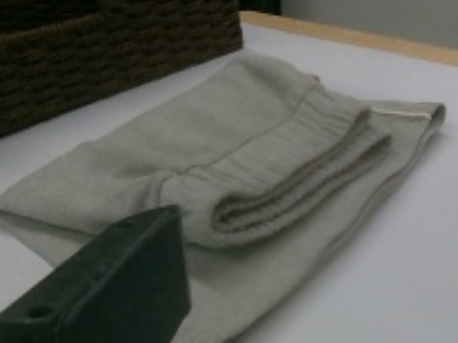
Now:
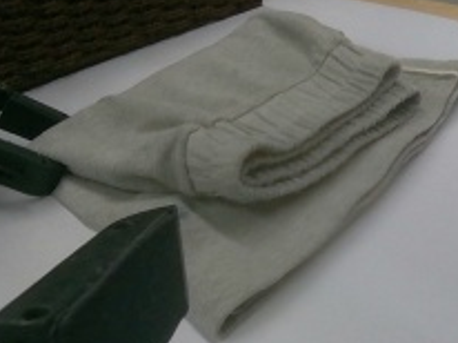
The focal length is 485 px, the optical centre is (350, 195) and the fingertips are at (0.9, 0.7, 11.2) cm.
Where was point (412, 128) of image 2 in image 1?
[384, 169]
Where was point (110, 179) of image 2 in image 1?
[84, 226]
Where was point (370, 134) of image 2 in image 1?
[342, 177]
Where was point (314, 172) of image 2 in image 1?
[286, 216]
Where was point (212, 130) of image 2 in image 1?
[185, 177]
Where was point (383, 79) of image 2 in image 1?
[354, 123]
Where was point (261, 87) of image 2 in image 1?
[236, 133]
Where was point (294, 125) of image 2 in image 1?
[267, 170]
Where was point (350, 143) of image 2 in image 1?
[322, 186]
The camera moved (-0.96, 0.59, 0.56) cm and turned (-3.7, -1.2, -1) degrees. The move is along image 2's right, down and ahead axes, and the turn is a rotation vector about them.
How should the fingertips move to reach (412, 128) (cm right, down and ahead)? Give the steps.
Same point in image 1: (384, 169)
Lens distortion: small
Corrected for the turn = (384, 169) rotated by (3.7, 1.2, 1) degrees = (395, 138)
Parallax in x = 395 - 412 = -17 px
Pixels from centre = 395 - 350 = 45 px
Depth = (focal length · move right - pixels from centre · move ahead) / parallax = (485 · (-0.96) - 45 · 0.56) / (-17) = (-465.6 - 25.2) / (-17) = -490.8 / (-17) = 28.9 cm
Right of the camera = (x - centre x) · depth / focal length = (412 - 350) · 28.9 / 485 = 3.7 cm
Down from the camera = (y - centre y) · depth / focal length = (128 - 195) · 28.9 / 485 = -4.0 cm
From the fingertips = (right, down, depth) - fingertips = (3.7, -4.0, 28.9) - (0.9, 0.7, 11.2) = (2.8, -4.7, 17.7) cm
Between the fingers? no
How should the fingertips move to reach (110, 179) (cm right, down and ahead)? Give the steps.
Same point in image 1: (84, 226)
Lens distortion: small
Corrected for the turn = (84, 226) rotated by (3.7, 1.2, 1) degrees = (97, 190)
Parallax in x = 97 - 110 = -13 px
Pixels from centre = 97 - 350 = -253 px
Depth = (focal length · move right - pixels from centre · move ahead) / parallax = (485 · (-0.96) - (-253) · 0.56) / (-13) = (-465.6 - (-141.68)) / (-13) = -323.92 / (-13) = 24.9 cm
Right of the camera = (x - centre x) · depth / focal length = (110 - 350) · 24.9 / 485 = -12.3 cm
Down from the camera = (y - centre y) · depth / focal length = (179 - 195) · 24.9 / 485 = -0.8 cm
From the fingertips = (right, down, depth) - fingertips = (-12.3, -0.8, 24.9) - (0.9, 0.7, 11.2) = (-13.2, -1.5, 13.7) cm
Between the fingers? no
